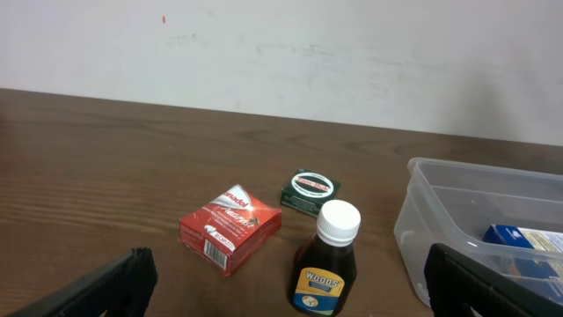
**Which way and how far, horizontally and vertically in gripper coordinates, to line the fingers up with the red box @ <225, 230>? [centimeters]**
5.7 to the left and 11.4 down

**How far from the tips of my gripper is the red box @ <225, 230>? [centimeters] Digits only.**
19.7

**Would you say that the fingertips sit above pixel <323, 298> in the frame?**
yes

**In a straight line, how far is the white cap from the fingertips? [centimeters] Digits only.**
11.5

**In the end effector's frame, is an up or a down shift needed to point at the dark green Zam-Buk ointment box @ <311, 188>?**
down

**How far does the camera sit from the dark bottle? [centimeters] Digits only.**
22.2

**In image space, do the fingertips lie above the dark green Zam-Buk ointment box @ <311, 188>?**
no

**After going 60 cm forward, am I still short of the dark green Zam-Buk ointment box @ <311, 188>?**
no

